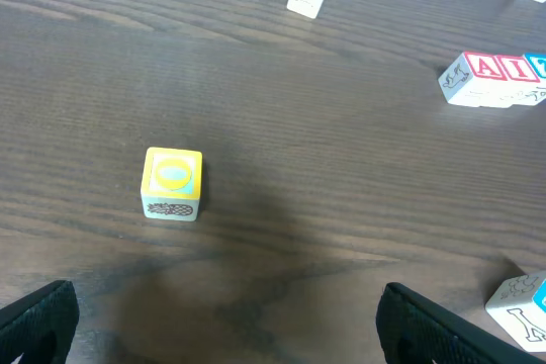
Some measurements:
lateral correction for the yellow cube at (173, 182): 2.6 centimetres to the left
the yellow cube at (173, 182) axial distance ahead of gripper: 8.2 centimetres
